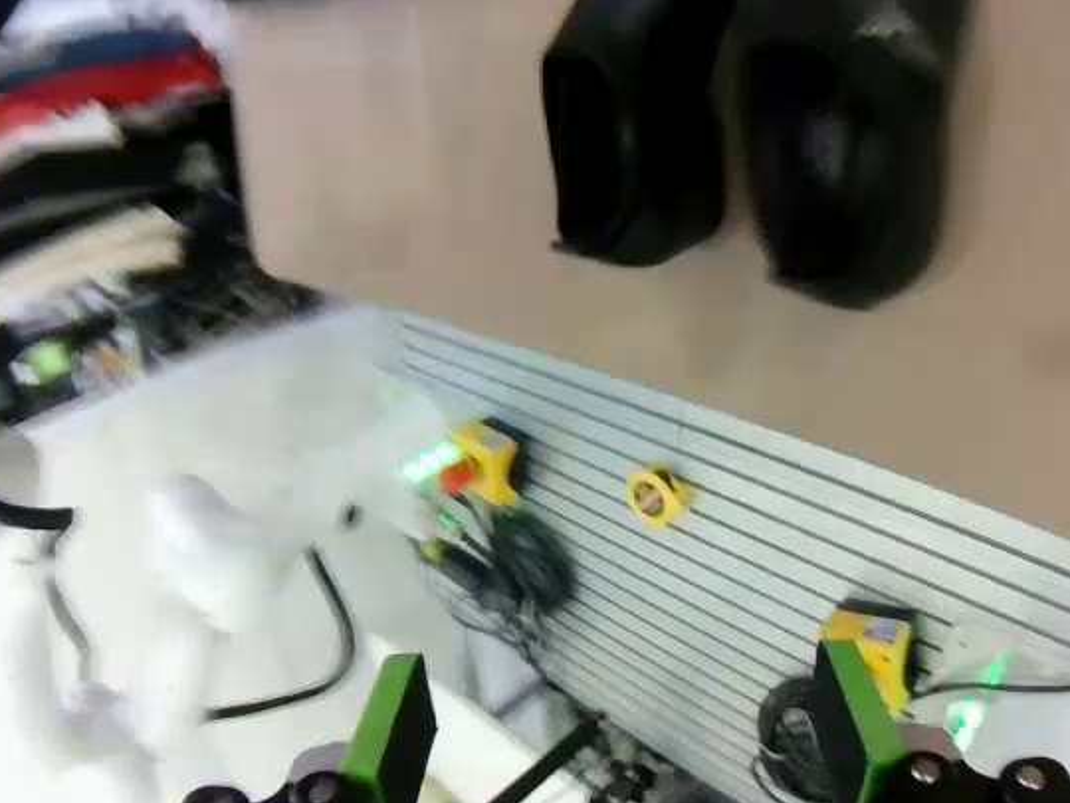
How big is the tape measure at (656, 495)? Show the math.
Real size: about 5.9 cm
Edges: (634, 473), (676, 515)
Size in pixels = sqrt((676 - 634)^2 + (515 - 473)^2) = 59 px
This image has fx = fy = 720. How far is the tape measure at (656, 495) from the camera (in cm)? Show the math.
Depth = focal length * real size / size in pixels = 720 * 5.9 / 59 = 72.0 cm
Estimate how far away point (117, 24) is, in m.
1.115
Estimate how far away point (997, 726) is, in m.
0.489
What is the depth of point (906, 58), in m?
0.227
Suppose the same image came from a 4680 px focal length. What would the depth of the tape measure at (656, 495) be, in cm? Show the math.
Depth = focal length * real size / size in pixels = 4680 * 5.9 / 59 = 468.0 cm
